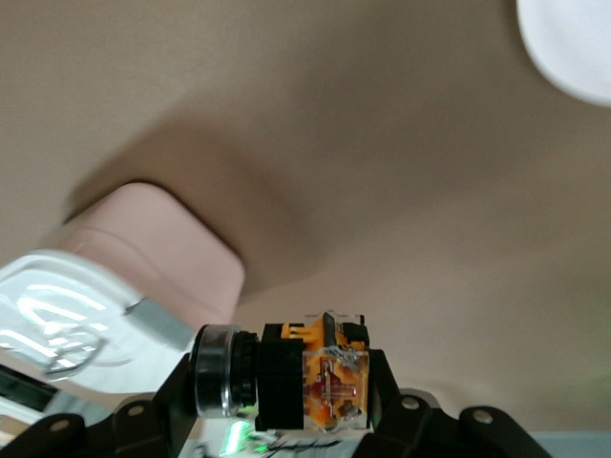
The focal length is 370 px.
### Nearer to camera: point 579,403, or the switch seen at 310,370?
the switch seen at 310,370

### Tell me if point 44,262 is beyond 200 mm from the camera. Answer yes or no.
yes

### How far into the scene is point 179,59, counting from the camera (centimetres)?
roughly 30.9 cm

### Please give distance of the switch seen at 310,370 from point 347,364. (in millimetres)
roughly 13 mm

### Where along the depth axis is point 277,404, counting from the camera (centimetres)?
roughly 13.1 cm

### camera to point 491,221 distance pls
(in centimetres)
roughly 35.7 cm

